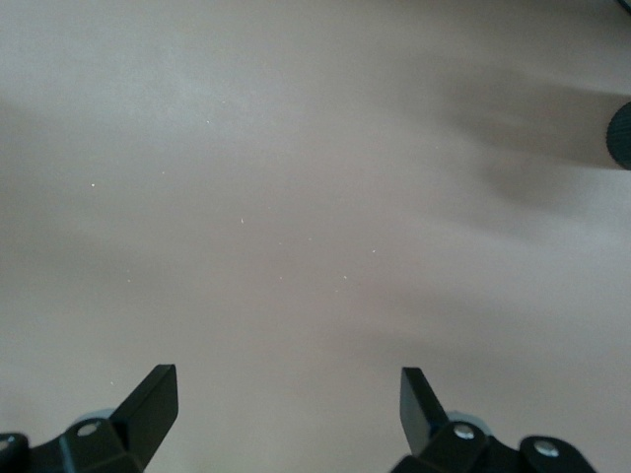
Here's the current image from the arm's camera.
**Between the surface at [485, 136] and the surface at [223, 169], how far is it, in metres? Roughly is fine.**
0.36 metres

**How far is the surface at [223, 169] from where the picture was taken, in metres? Roughly is fine.**
0.53 metres

**What's the depth of the surface at [613, 250] in this frame, in metres? Roughly is fine.**
0.53 metres

**How far into the scene is the surface at [88, 430], counting from the camera, in metres? Roughly is fine.**
0.11 metres

